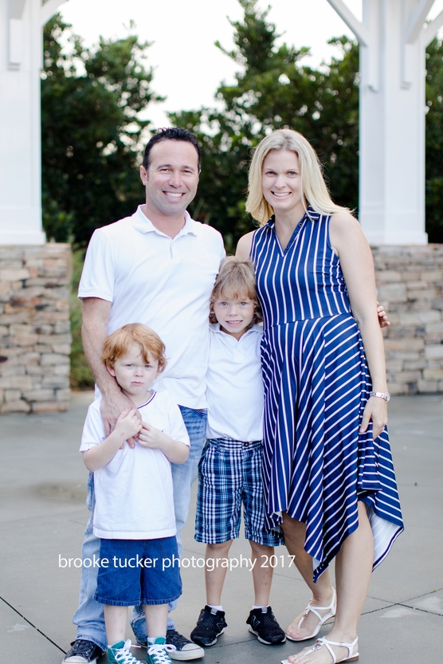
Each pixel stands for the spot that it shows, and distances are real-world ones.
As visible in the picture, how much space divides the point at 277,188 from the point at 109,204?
944 cm

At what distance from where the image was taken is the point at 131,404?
8.77 feet

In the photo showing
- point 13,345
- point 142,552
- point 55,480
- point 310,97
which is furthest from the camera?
point 310,97

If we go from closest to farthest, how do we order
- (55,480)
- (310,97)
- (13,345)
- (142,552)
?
(142,552), (55,480), (13,345), (310,97)

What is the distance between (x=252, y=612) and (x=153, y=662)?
1.49 ft

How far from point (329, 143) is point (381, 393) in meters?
9.11

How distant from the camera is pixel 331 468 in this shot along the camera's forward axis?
2813mm

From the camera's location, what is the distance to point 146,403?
2.71 meters

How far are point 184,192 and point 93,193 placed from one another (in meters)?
9.59

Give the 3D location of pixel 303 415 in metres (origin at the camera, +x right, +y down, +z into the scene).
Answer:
(0.26, 0.26, 2.84)

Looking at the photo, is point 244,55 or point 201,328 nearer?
point 201,328

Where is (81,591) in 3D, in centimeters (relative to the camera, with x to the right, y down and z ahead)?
(-44, 82, 282)

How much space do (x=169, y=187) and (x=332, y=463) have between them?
1.00 metres

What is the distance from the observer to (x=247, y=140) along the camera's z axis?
38.6 ft

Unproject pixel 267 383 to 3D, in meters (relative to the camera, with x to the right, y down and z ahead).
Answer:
(0.15, 0.17, 2.94)

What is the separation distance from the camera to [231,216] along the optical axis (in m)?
11.5

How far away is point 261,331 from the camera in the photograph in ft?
10.00

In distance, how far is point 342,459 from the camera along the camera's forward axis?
2805 millimetres

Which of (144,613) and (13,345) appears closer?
(144,613)

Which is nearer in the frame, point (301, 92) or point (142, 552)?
point (142, 552)

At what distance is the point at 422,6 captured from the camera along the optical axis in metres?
8.07

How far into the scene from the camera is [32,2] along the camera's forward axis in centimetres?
733

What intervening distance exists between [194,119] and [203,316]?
9472 millimetres
